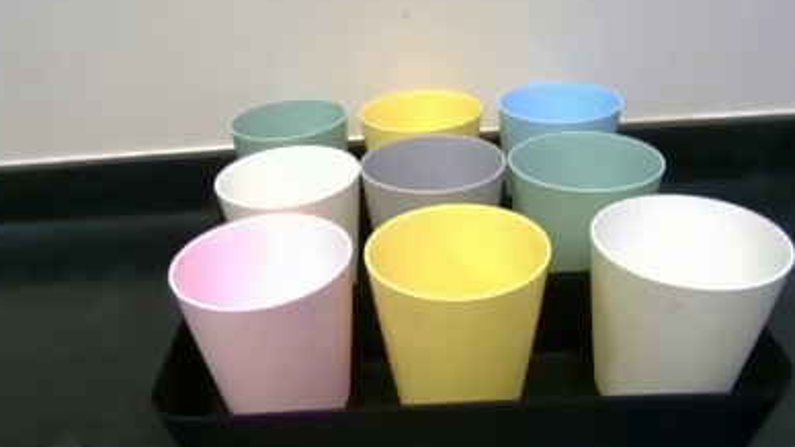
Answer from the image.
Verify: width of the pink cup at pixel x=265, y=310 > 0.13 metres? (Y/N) N
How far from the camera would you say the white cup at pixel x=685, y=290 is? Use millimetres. around 236 millimetres
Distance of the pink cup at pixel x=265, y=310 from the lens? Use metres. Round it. around 0.24 metres
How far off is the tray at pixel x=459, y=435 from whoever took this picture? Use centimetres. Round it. around 27 centimetres
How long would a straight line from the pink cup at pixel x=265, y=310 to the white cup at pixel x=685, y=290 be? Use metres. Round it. around 0.15 metres
